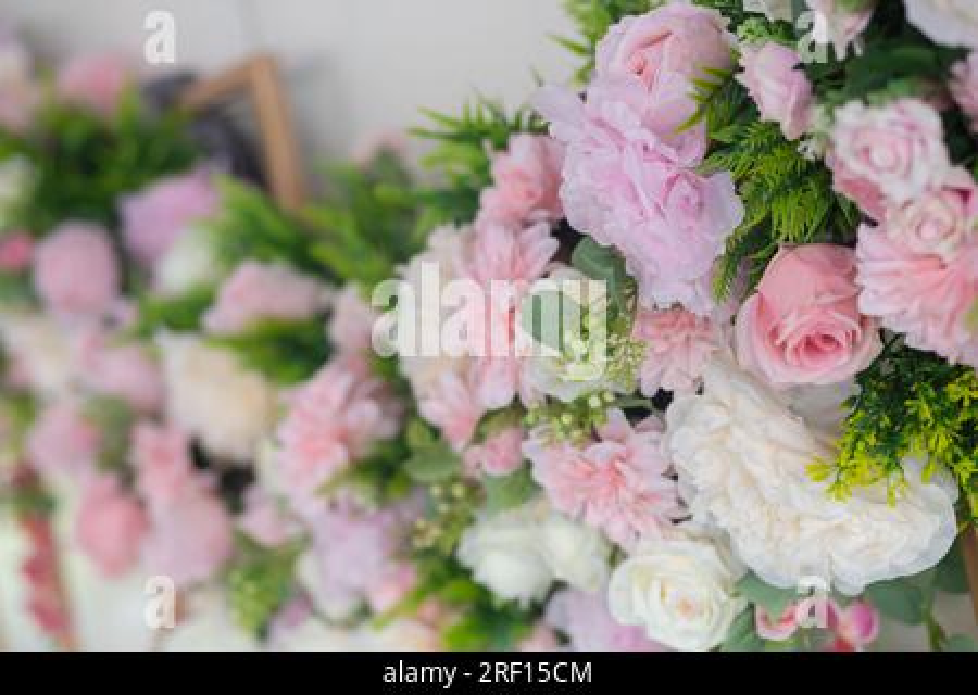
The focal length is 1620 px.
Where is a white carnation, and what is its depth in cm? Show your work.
Pixel: (783, 496)
Edges: (668, 418), (926, 567)
Span in the image = √((926 − 668)² + (567 − 418)²) = 298 px
Real span ≈ 14.1 cm
Depth = focal length × real span / span in the image = 1620 × 14.1 / 298 = 76.7 cm
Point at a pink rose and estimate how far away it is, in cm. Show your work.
Pixel: (807, 320)
Edges: (785, 385), (831, 246)
Span in the image = √((831 − 785)² + (385 − 246)²) = 146 px
Real span ≈ 6.5 cm
Depth = focal length × real span / span in the image = 1620 × 6.5 / 146 = 72.1 cm
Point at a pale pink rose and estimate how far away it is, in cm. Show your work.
Pixel: (642, 194)
Edges: (557, 90), (713, 307)
Span in the image = √((713 − 557)² + (307 − 90)²) = 267 px
Real span ≈ 12.1 cm
Depth = focal length × real span / span in the image = 1620 × 12.1 / 267 = 73.4 cm
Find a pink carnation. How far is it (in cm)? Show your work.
Pixel: (611, 478)
Edges: (524, 450), (679, 502)
Span in the image = √((679 − 524)² + (502 − 450)²) = 163 px
Real span ≈ 8.3 cm
Depth = focal length × real span / span in the image = 1620 × 8.3 / 163 = 82.5 cm
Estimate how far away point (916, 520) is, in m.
0.75
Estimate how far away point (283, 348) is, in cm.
105.6
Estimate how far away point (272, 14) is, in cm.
121.5
